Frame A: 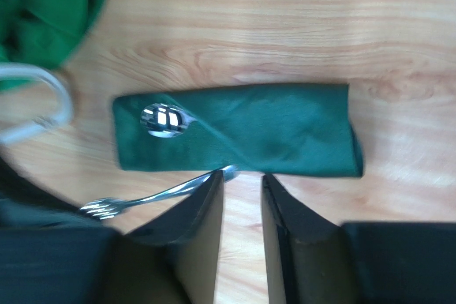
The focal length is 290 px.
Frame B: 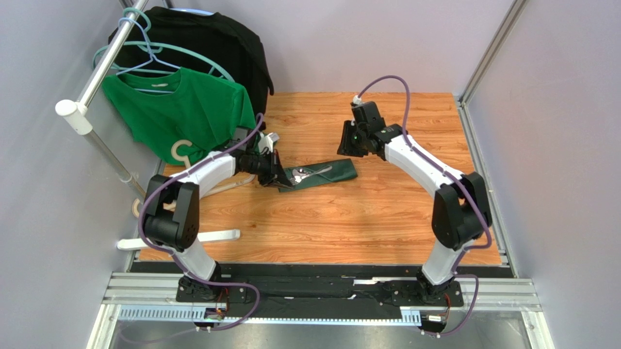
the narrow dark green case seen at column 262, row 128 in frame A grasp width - 8 centimetres.
